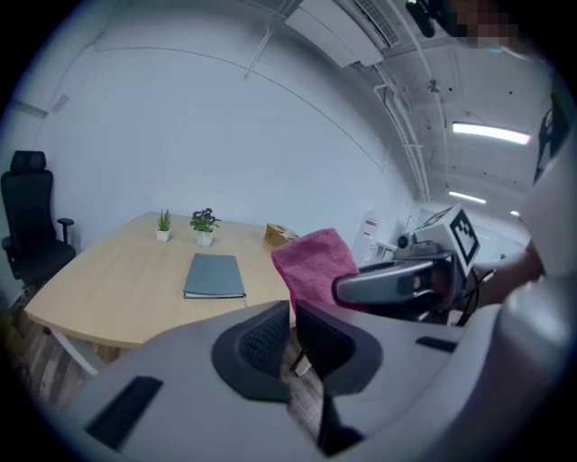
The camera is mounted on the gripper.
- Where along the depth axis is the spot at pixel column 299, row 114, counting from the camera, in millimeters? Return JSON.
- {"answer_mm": 1146}
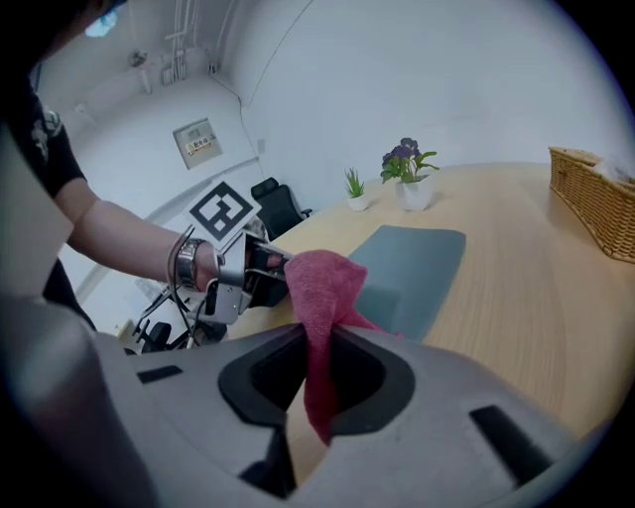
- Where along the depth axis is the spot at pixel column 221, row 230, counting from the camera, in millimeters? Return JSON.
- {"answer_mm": 145}
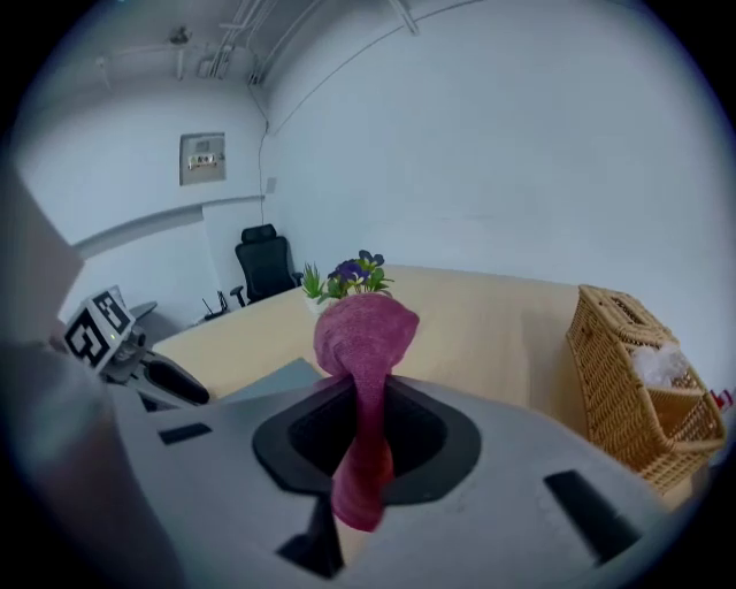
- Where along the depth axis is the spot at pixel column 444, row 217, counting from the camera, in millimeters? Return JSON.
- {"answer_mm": 692}
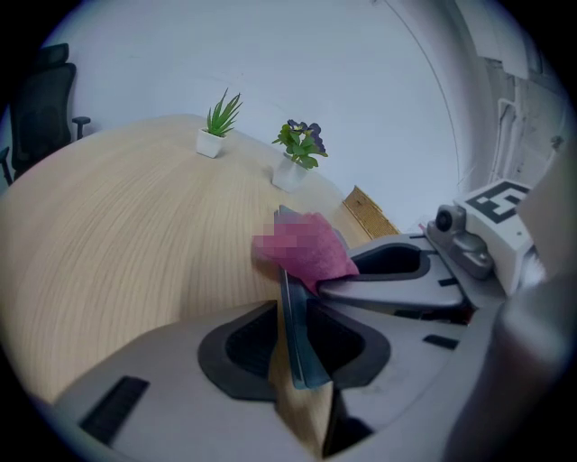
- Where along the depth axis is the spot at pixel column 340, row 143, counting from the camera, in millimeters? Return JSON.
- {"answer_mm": 780}
